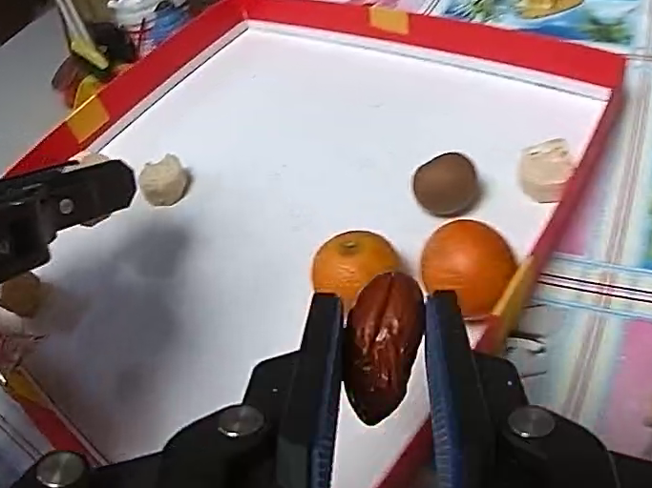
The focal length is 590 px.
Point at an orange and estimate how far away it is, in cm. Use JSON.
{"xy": [350, 259], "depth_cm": 18.5}
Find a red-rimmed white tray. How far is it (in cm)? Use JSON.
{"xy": [303, 113], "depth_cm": 29.4}
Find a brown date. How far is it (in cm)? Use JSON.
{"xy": [383, 333], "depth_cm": 10.8}
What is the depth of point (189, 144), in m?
0.29
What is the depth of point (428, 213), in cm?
22.7
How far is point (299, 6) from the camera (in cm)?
34.3
